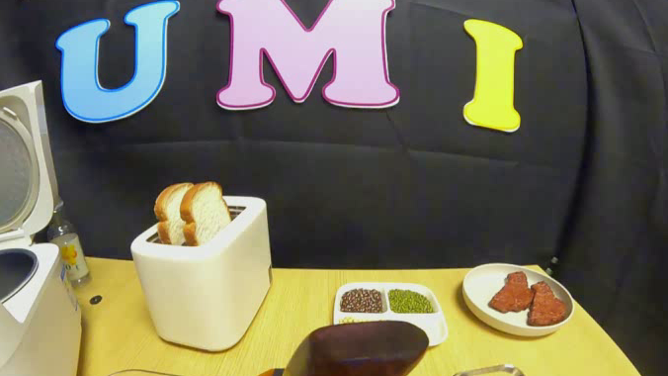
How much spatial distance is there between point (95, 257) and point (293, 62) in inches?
25.07

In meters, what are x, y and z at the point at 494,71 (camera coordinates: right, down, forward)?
(0.370, -0.313, 0.616)

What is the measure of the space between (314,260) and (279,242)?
0.292ft

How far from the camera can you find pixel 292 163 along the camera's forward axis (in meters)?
0.610

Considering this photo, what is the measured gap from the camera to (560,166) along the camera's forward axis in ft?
2.258

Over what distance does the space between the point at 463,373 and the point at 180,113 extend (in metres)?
0.639

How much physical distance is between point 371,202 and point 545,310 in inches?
16.12

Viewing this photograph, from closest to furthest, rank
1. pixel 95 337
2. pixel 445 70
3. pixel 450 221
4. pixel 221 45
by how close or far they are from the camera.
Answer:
pixel 95 337
pixel 221 45
pixel 445 70
pixel 450 221

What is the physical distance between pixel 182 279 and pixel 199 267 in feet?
0.089

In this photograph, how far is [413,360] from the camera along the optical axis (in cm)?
5.9

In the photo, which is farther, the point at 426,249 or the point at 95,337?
the point at 426,249

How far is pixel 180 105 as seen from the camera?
553 mm

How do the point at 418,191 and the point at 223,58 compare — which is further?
the point at 418,191

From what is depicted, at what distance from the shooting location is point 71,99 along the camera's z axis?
49.4 cm

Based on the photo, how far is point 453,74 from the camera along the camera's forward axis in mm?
607

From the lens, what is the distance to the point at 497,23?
592mm

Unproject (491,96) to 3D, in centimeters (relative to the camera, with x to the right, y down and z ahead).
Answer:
(35.6, -24.4, 62.7)

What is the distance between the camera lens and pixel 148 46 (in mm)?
508

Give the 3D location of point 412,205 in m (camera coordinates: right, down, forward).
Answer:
(0.167, 0.038, 0.658)

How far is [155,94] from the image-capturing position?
537 millimetres

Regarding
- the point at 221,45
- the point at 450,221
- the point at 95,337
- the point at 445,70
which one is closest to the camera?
the point at 95,337

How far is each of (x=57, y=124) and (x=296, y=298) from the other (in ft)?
2.252

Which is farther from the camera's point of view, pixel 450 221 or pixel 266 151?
pixel 450 221
